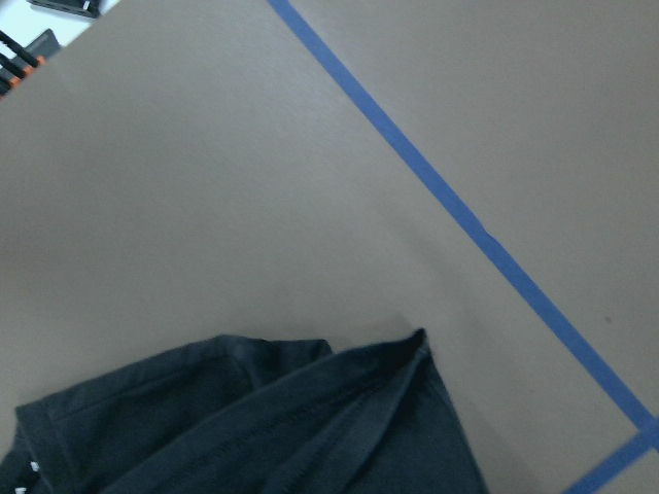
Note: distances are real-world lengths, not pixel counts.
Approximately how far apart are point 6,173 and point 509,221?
12.30 inches

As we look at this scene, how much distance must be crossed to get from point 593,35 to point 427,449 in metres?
0.247

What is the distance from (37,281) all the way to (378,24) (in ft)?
0.858

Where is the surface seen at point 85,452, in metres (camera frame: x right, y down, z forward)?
(-0.142, 0.120, 0.275)

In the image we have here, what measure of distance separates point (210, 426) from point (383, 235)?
14.0cm

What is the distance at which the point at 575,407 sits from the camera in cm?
24.6

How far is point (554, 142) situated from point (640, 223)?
6.2cm

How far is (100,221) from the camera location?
294 millimetres

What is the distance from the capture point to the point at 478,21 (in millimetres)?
279

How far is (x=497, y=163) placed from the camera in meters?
0.267

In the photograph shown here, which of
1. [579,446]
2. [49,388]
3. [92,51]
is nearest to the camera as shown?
[579,446]

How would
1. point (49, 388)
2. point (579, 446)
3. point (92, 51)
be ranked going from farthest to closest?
point (92, 51) > point (49, 388) > point (579, 446)

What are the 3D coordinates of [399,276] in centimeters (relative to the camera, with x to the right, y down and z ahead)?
(3.8, 1.7, 26.6)

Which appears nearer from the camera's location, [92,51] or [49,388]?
[49,388]

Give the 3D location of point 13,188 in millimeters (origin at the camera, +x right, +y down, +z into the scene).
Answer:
(-203, -36, 304)

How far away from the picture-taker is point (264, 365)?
0.258 metres

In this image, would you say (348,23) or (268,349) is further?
(348,23)

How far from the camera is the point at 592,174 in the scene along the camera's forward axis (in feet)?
0.851

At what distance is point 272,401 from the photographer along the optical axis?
25.2 cm

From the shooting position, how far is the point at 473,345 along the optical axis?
0.256 meters

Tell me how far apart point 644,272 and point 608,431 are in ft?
0.278

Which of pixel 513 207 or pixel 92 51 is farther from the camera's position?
pixel 92 51

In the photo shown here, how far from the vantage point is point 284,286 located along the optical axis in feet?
0.898
